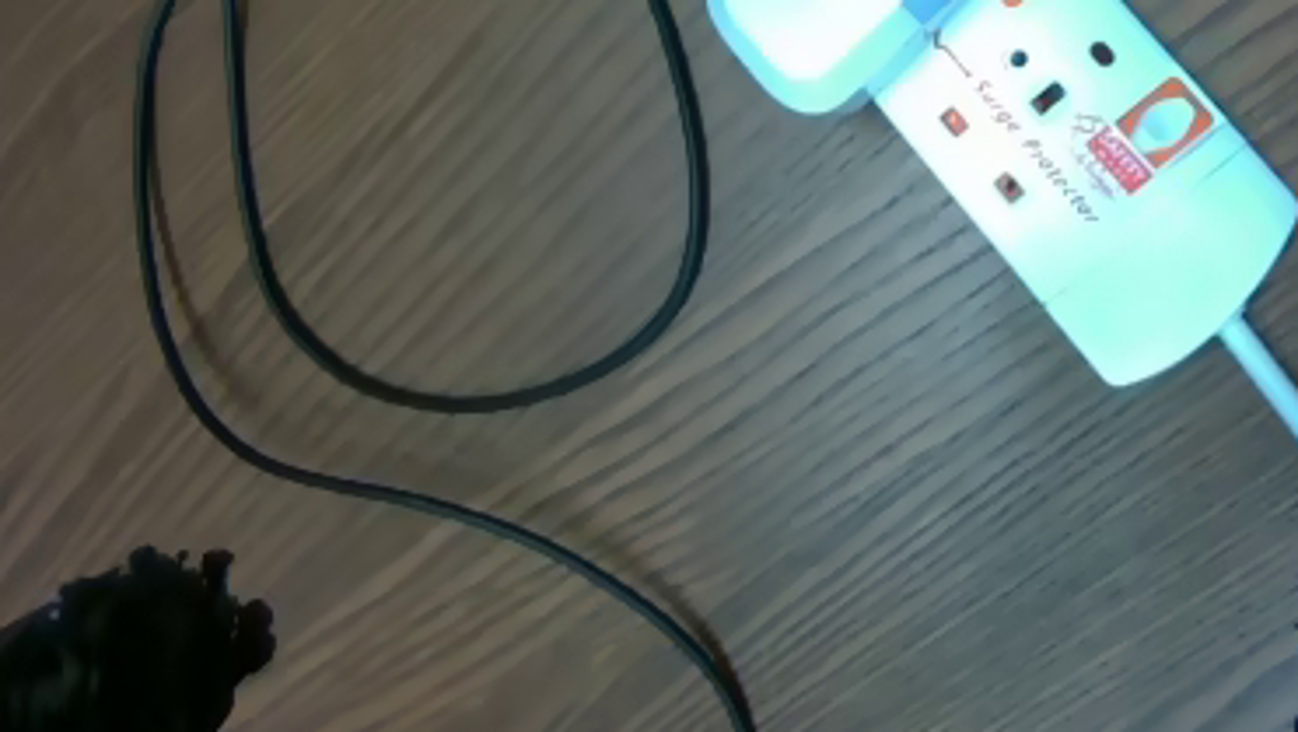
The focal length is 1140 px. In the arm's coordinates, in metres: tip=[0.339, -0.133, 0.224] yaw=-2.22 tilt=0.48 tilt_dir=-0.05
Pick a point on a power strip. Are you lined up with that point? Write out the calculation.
Power strip: at (1082, 145)
Going straight down, the gripper lands at: (1018, 299)
Gap right in the picture ≈ 0.018 m
Gap up in the picture ≈ 0.043 m
Picture right, in the arm's axes = (cos(yaw), sin(yaw)) = (cos(-2.22), sin(-2.22)) = (-0.605, -0.797)
Picture up, in the arm's axes = (-sin(yaw), cos(yaw)) = (0.797, -0.605)
Move = gap right × picture right + gap up × picture up = 0.018 × (-0.605, -0.797) + 0.043 × (0.797, -0.605) = (0.023, -0.040) m
New position = tip + move = (0.339, -0.133) + (0.023, -0.040) = (0.362, -0.173) m
Distance to move = √(0.023² + (-0.040)²) = 0.046 m
Lined up (within 0.02 m)? 0.046 ≥ 0.02, so no
